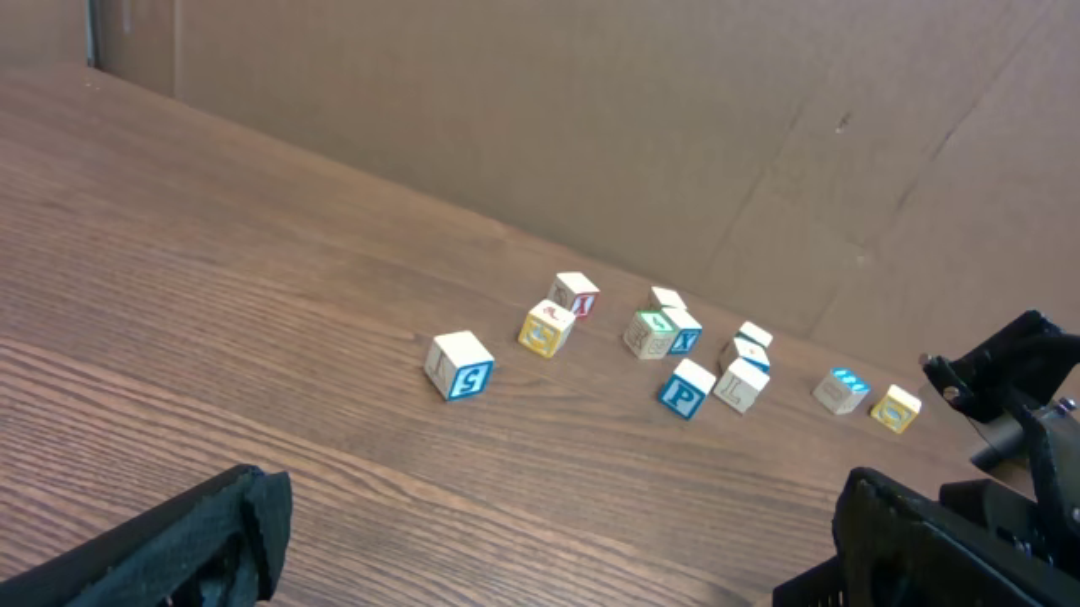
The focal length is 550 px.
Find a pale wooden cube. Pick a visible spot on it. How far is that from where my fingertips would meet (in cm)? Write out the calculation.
Where the fingertips would meet: at (536, 499), depth ≈ 9.5 cm
Pale wooden cube: at (459, 365), depth ≈ 34.0 cm
Forward = object depth - fingertip depth = 34.0 - 9.5 = 24.5 cm
Right of the fingertips ≈ -5.0 cm
Down from the fingertips ≈ 0.3 cm
Distance = sqrt(forward^2 + right^2 + down^2) = sqrt(24.5^2 + (-5.0)^2 + 0.3^2) = 25.0 cm
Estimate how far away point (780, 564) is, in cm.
33.6
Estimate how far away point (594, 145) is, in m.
0.583
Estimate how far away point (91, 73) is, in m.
0.573
